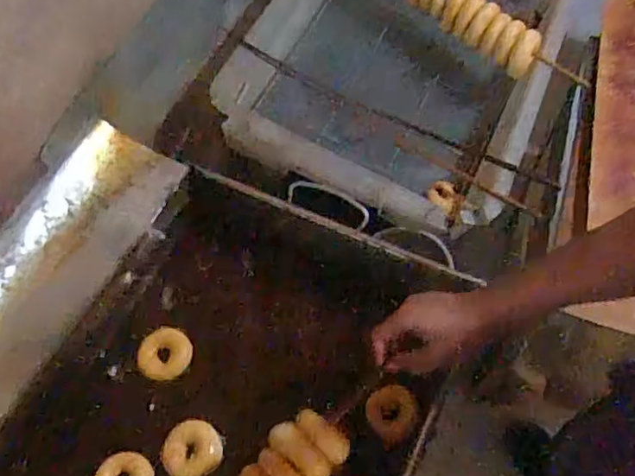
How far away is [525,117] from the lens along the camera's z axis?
1069 mm

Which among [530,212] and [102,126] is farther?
[530,212]

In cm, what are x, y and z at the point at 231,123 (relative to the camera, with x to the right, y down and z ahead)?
(-14.3, -18.9, 98.5)

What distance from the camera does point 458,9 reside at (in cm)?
101.9

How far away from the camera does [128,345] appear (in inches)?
33.63

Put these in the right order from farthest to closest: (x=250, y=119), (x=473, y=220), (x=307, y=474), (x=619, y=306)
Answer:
(x=250, y=119) > (x=473, y=220) > (x=619, y=306) > (x=307, y=474)

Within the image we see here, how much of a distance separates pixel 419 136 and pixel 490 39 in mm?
210

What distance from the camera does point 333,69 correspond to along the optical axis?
102.2cm

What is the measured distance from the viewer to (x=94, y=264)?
848 mm

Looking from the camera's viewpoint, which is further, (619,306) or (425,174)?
(425,174)

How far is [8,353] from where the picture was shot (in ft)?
2.557

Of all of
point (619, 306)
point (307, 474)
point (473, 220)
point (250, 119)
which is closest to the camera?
point (307, 474)

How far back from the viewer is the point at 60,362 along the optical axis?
812mm

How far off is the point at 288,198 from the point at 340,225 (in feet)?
0.283

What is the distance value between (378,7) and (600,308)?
0.632 meters

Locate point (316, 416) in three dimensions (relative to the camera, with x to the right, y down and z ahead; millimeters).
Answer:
(-1, 210, 700)

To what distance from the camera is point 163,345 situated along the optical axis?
86.1 centimetres

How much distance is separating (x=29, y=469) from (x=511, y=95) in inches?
37.54

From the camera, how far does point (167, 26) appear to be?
0.924 metres

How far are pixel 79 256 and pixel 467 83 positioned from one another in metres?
0.712

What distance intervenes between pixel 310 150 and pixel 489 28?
376mm

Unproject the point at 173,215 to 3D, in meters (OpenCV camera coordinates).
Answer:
(-0.217, -0.034, 0.895)

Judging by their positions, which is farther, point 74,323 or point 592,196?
point 592,196
